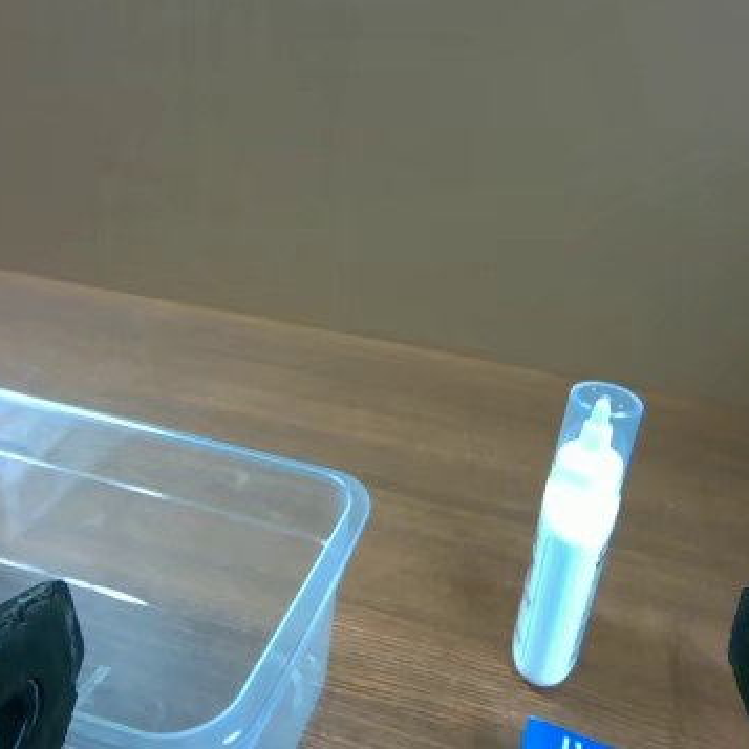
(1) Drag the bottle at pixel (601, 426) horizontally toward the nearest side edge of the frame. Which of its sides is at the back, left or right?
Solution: left
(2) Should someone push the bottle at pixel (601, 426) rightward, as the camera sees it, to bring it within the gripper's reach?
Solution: no
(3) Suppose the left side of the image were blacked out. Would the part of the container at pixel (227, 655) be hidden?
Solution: yes
